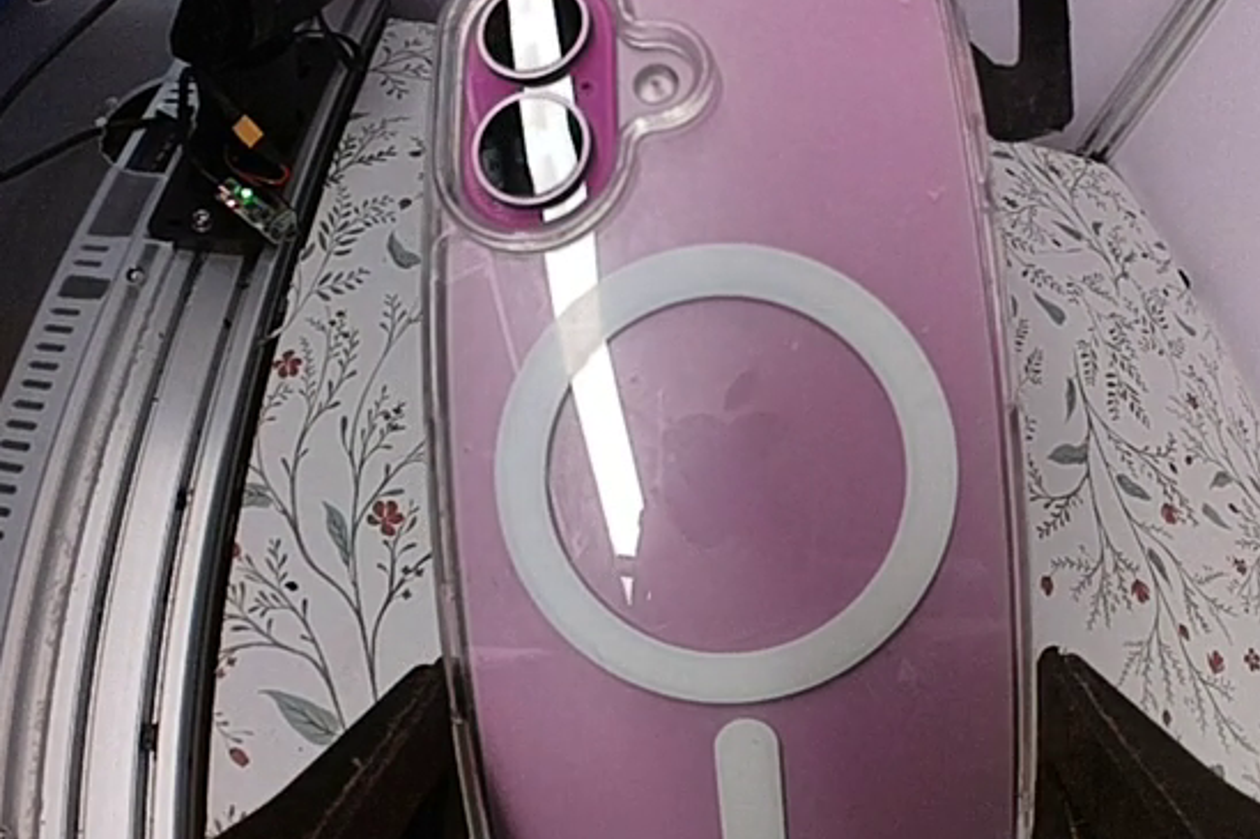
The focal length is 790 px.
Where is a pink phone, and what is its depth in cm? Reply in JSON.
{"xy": [727, 511], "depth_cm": 9.1}
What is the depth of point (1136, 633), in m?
0.385
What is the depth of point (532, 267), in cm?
9.6
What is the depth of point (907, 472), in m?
0.091
